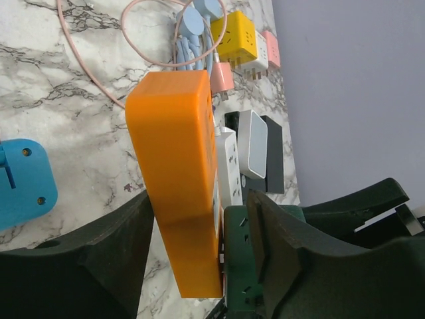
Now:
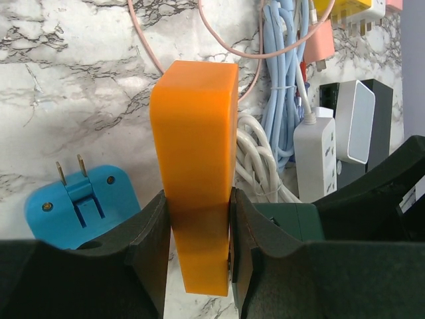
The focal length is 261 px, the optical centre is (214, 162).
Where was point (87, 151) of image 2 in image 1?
[2, 125]
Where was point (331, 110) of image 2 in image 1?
[234, 131]
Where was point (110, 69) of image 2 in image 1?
[35, 57]
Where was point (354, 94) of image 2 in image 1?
[250, 120]
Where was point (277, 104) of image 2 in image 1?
hidden
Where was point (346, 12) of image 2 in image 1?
[240, 60]
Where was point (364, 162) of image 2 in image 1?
[263, 177]
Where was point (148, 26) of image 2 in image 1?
[75, 32]
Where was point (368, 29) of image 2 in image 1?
[259, 77]
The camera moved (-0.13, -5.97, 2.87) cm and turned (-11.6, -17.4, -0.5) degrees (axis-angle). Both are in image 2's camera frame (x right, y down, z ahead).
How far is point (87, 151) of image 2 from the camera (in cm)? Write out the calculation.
Match in image 1: (2, 125)
Lens distortion: small
Without the rotation = (2, 125) rotated by (11.6, 17.4, 0.5) degrees = (105, 78)
Shift in y = 78 - 151 = -73 px
Pixels from centre = 78 - 162 = -84 px
Depth = (focal length × move down - pixels from centre × move ahead) / shift = (261 × (-5.97) - (-84) × 2.87) / (-73) = (-1558.17 - (-241.08)) / (-73) = -1317.09 / (-73) = 18.0 cm
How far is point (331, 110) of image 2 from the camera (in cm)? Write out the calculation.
Match in image 1: (234, 131)
Lens distortion: small
Without the rotation = (234, 131) rotated by (11.6, 17.4, 0.5) degrees = (322, 71)
Shift in y = 71 - 110 = -39 px
Pixels from centre = 71 - 162 = -91 px
Depth = (focal length × move down - pixels from centre × move ahead) / shift = (261 × (-5.97) - (-91) × 2.87) / (-39) = (-1558.17 - (-261.17)) / (-39) = -1297 / (-39) = 33.3 cm
